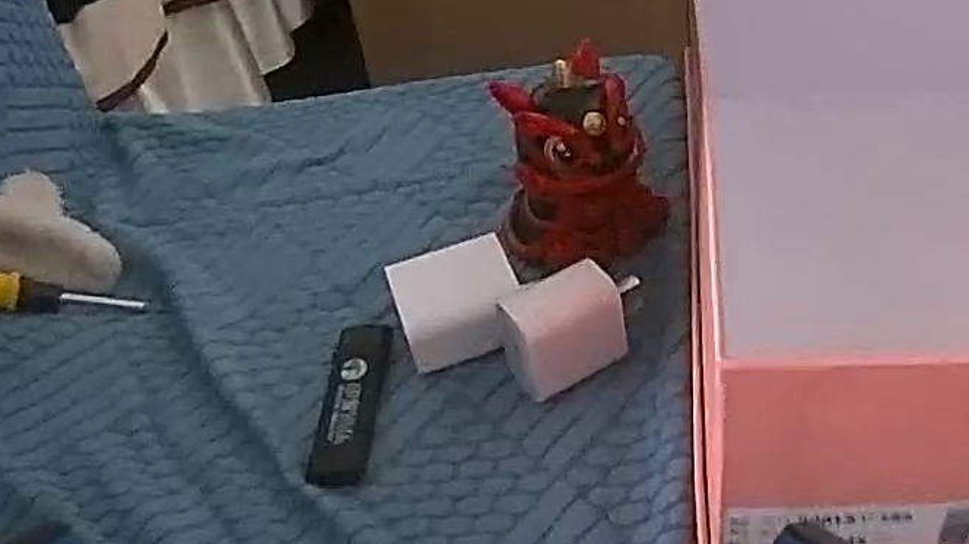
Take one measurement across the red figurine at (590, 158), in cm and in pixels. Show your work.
Physical size ≈ 5.9 cm
Edges: (516, 186), (644, 139)
Apparent size = √((644 − 516)² + (186 − 139)²) = 136 px
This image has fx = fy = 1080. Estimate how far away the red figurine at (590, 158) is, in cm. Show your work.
Distance from the camera = focal length × physical size / apparent size = 1080 × 5.9 / 136 = 46.9 cm
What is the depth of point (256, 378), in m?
0.47
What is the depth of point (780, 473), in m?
0.28
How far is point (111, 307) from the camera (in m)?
0.52
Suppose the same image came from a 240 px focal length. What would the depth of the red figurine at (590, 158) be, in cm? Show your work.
Distance from the camera = focal length × physical size / apparent size = 240 × 5.9 / 136 = 10.4 cm
